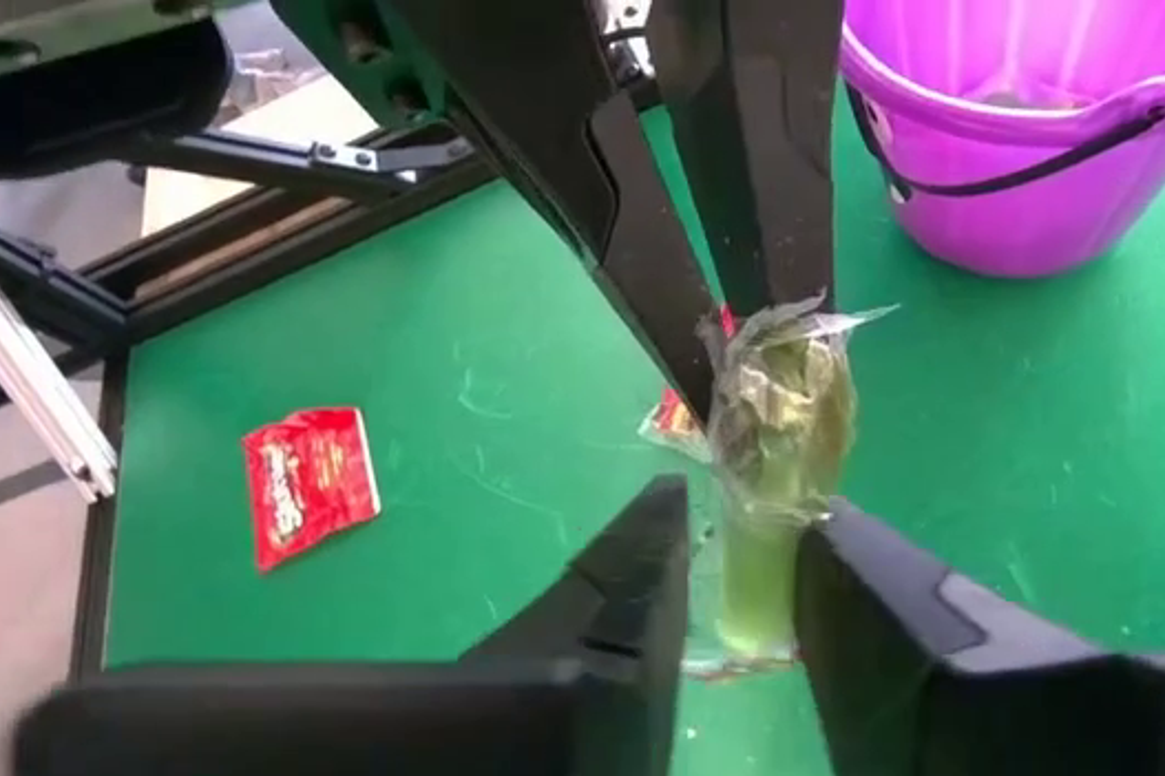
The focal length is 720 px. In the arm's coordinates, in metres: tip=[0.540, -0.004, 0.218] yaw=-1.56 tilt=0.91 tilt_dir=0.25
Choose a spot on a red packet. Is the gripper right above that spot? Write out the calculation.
Red packet: pixel (306, 454)
Where the gripper would land: (752, 516)
Gap right in the picture: about -0.283 m
Gap up in the picture: about 0.128 m
Picture right, in the arm's axes = (cos(yaw), sin(yaw)) = (cos(-1.56), sin(-1.56)) = (0.011, -1.000)
Picture up, in the arm's axes = (-sin(yaw), cos(yaw)) = (1.000, 0.011)
Move = gap right * picture right + gap up * picture up = -0.283 * (0.011, -1.000) + 0.128 * (1.000, 0.011) = (0.125, 0.284) m
Goal = tip + move = (0.540, -0.004) + (0.125, 0.284) = (0.665, 0.280) m
Length of the move = sqrt(0.125^2 + 0.284^2) = 0.310 m
Lined up (within 0.02 m)? 0.310 >= 0.02, so no
